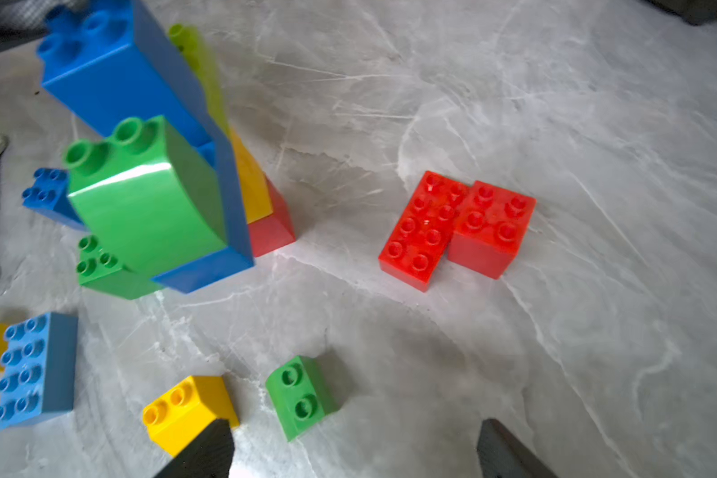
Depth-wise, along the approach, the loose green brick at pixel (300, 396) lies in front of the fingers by 4.6 centimeters.
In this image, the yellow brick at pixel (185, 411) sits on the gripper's left.
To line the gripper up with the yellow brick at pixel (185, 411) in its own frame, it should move 9.0 centimeters to the left and 4.9 centimeters down.
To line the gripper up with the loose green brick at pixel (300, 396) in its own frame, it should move 2.8 centimeters to the left and 3.6 centimeters down.
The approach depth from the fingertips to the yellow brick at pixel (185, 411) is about 4.8 centimeters.
